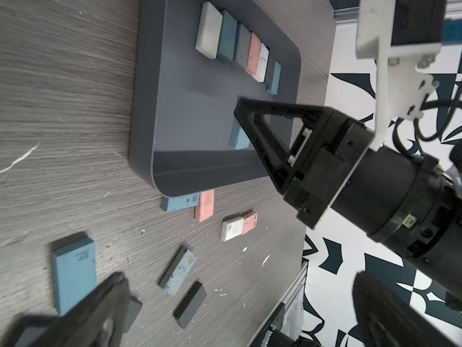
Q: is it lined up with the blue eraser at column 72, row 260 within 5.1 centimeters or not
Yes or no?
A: No.
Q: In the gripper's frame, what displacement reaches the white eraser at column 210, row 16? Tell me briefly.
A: Go 2.6 centimeters left, 9.7 centimeters up and 21.1 centimeters forward.
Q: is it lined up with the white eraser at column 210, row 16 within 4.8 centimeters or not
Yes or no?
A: No.
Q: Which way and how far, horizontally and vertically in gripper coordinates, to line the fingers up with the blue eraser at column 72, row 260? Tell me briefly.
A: Go 11.6 centimeters left and 5.0 centimeters down.
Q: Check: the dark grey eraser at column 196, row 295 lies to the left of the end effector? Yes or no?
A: Yes.
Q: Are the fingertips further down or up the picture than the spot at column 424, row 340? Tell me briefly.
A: The fingertips are further up in the picture.
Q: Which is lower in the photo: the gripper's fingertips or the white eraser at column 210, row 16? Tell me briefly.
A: In the photo, the gripper's fingertips appear lower than the white eraser at column 210, row 16.
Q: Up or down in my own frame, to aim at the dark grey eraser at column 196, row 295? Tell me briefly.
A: Camera frame says down.
